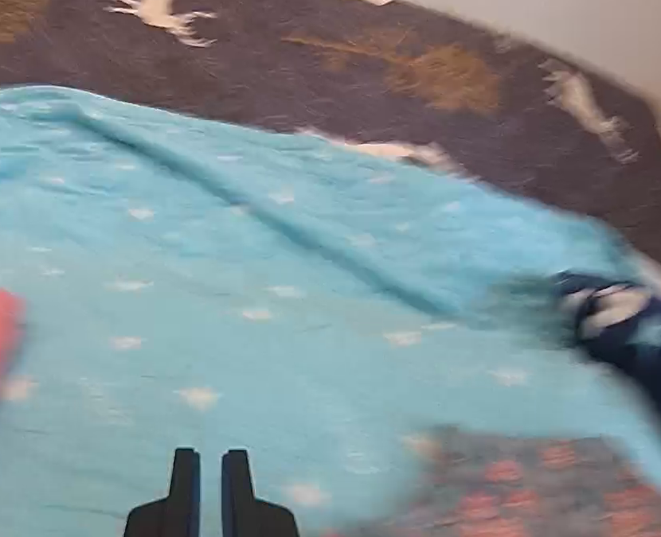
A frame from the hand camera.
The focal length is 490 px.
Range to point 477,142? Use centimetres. From the viewpoint of this photo, point 477,142 is 88.0 cm away.
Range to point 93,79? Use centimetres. From the viewpoint of this photo, point 93,79 is 76.1 cm away.
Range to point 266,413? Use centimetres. From the viewpoint of this photo, point 266,413 is 27.4 cm away.
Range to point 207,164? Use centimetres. From the viewpoint of this photo, point 207,164 is 64.0 cm away.
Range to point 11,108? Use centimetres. From the viewpoint of this photo, point 11,108 is 66.0 cm away.
